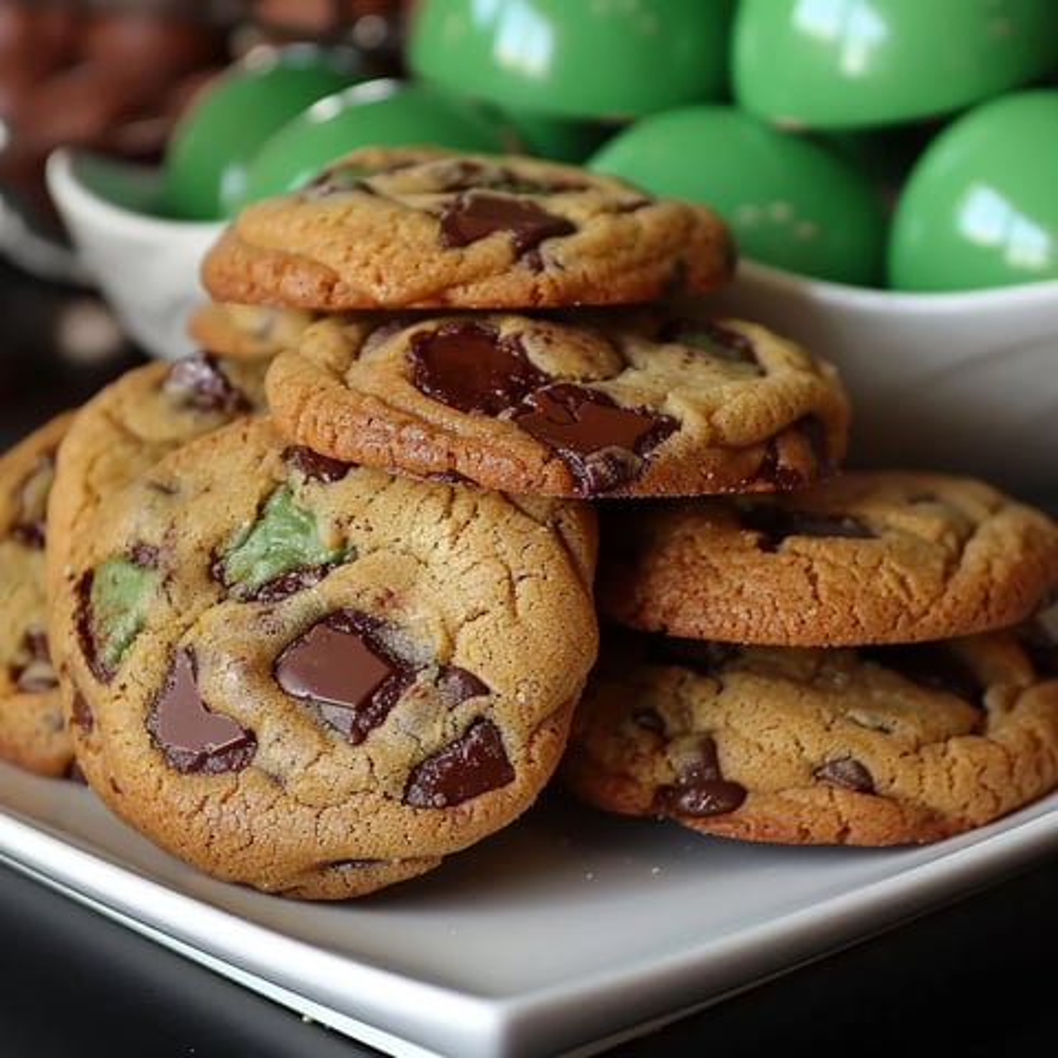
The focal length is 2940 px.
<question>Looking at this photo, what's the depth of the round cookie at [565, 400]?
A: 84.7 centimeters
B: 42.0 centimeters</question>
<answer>B: 42.0 centimeters</answer>
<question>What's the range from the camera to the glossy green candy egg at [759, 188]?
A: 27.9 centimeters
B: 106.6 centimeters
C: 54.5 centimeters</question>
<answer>C: 54.5 centimeters</answer>
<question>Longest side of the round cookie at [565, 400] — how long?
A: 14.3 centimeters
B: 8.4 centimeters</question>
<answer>B: 8.4 centimeters</answer>
